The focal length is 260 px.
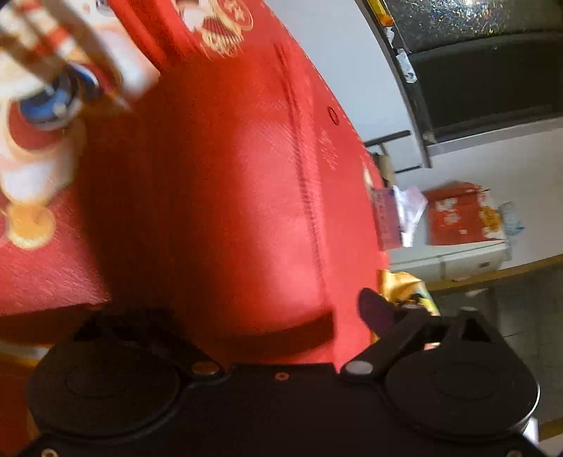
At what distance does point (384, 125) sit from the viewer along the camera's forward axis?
1.351 meters

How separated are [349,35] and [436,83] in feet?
2.007

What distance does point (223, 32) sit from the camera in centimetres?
22.0

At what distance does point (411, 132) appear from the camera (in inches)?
53.09

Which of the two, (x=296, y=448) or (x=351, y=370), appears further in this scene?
(x=351, y=370)

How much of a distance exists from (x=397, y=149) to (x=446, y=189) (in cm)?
56.1

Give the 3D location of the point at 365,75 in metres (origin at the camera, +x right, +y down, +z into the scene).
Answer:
(0.414, -0.762, 1.093)

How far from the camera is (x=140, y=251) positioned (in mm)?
123

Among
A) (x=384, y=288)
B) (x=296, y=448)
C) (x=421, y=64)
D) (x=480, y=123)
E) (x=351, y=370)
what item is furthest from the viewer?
(x=480, y=123)

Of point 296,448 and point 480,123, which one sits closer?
point 296,448

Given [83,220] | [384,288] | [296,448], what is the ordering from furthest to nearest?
[384,288], [83,220], [296,448]

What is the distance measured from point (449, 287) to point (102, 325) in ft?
7.457

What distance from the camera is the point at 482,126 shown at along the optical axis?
50.18 inches

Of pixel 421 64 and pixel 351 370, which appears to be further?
pixel 421 64

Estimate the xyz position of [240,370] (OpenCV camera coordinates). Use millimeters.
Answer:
(-11, 37, 62)

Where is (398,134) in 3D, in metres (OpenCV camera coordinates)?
(0.687, -0.567, 1.380)

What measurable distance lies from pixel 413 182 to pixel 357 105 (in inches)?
31.31

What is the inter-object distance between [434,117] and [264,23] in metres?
1.478

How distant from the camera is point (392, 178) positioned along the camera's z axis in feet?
4.848

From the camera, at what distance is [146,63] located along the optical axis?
0.456ft

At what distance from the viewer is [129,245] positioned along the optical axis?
119mm

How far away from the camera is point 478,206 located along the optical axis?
1.472 m

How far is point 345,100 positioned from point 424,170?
791 mm
